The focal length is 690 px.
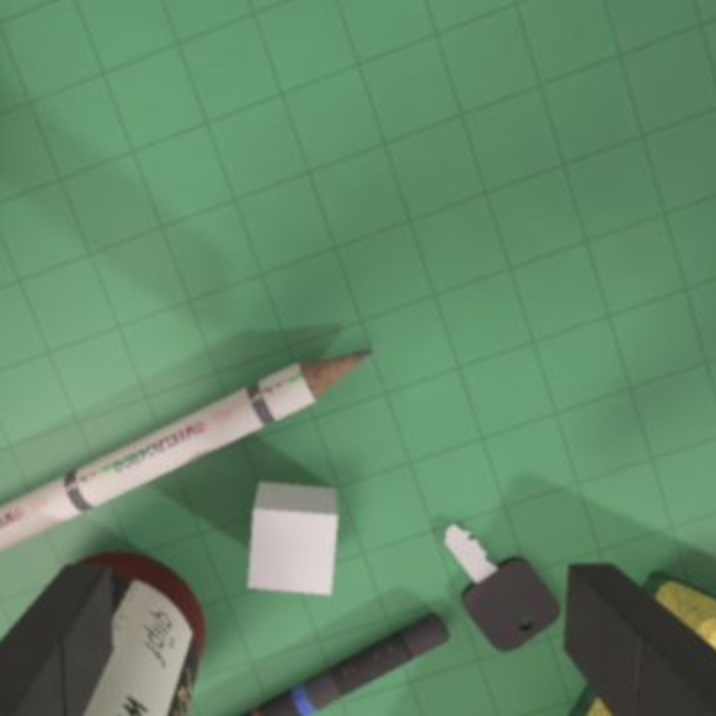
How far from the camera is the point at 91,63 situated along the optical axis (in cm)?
17.3

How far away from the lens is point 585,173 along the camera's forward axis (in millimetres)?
186

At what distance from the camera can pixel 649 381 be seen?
0.20 meters

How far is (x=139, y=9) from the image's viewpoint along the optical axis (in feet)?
0.56

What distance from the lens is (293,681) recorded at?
0.20m

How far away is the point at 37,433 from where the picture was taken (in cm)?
18.5

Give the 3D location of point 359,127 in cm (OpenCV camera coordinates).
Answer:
(0.0, -6.0, 18.0)

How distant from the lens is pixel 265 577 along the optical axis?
173 millimetres

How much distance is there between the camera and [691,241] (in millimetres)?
191

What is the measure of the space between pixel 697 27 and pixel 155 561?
20.0 cm

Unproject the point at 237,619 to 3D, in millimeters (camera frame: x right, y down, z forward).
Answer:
(-35, 76, 197)

